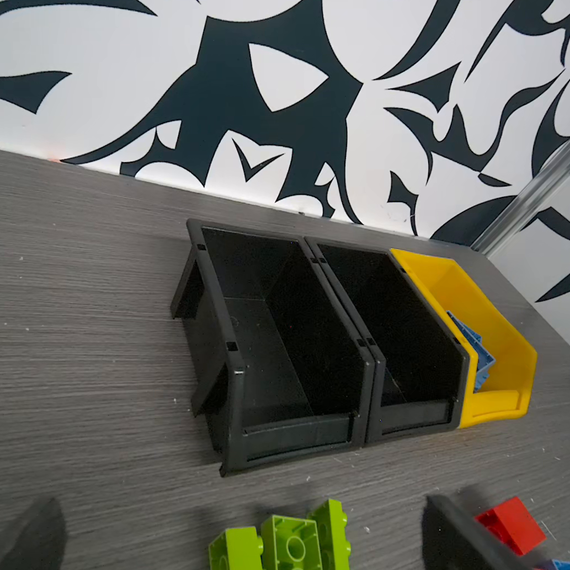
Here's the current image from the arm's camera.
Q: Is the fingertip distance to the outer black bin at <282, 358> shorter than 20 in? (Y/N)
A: Y.
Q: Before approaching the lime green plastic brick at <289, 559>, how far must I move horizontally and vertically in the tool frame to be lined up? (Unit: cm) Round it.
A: Right by 3 cm, then down by 13 cm.
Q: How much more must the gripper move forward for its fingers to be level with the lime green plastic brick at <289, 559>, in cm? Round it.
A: Approximately 7 cm.
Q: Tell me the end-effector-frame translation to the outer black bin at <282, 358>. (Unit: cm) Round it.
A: Right by 5 cm, then down by 11 cm, then forward by 24 cm.
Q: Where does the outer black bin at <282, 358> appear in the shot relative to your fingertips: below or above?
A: Above.
